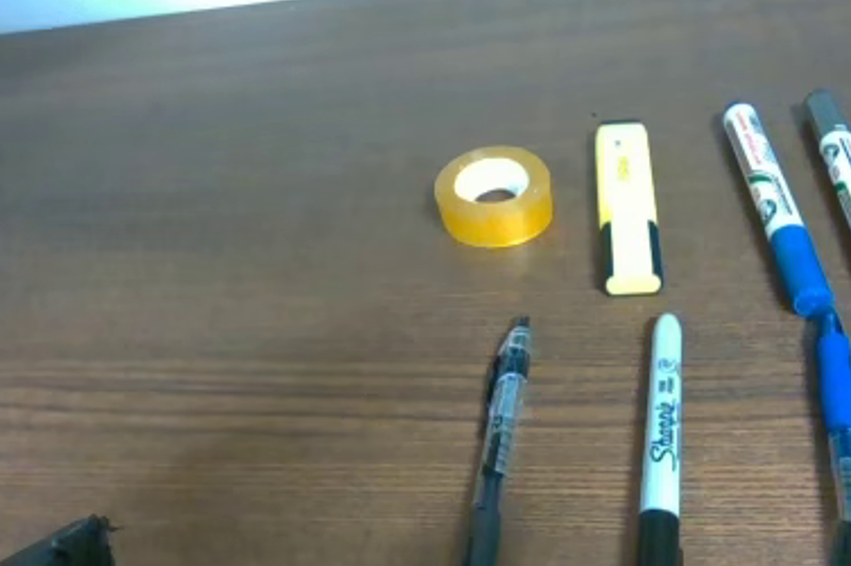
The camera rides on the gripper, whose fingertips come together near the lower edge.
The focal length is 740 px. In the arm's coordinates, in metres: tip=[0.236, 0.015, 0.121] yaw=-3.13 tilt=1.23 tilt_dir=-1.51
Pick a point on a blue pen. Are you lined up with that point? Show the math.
Blue pen: at (806, 284)
Going straight down, the gripper lands: below the image
Offset right in the image: about 0.109 m
Offset up in the image: about 0.162 m
Image right, in the arm's axes = (cos(yaw), sin(yaw)) = (cos(-3.13), sin(-3.13)) = (-1.000, -0.012)
Image up, in the arm's axes = (-sin(yaw), cos(yaw)) = (0.012, -1.000)
Move = offset right * image right + offset up * image up = 0.109 * (-1.000, -0.012) + 0.162 * (0.012, -1.000) = (-0.107, -0.163) m
New position = tip + move = (0.236, 0.015) + (-0.107, -0.163) = (0.129, -0.148) m
Distance to move = sqrt((-0.107)^2 + (-0.163)^2) = 0.195 m
Lined up (within 0.02 m)? 0.195 >= 0.02, so no
